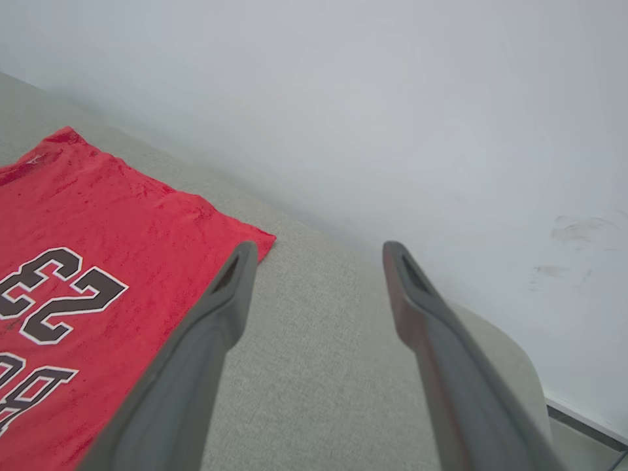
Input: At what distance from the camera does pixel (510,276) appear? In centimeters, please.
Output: 57.7 centimeters.
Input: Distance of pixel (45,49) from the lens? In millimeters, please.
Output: 695 millimeters.
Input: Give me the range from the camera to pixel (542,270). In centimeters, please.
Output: 54.5 centimeters.
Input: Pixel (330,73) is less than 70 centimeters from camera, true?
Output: Yes.
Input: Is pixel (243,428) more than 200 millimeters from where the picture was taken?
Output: Yes.
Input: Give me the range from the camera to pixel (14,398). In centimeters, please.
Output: 24.0 centimeters.
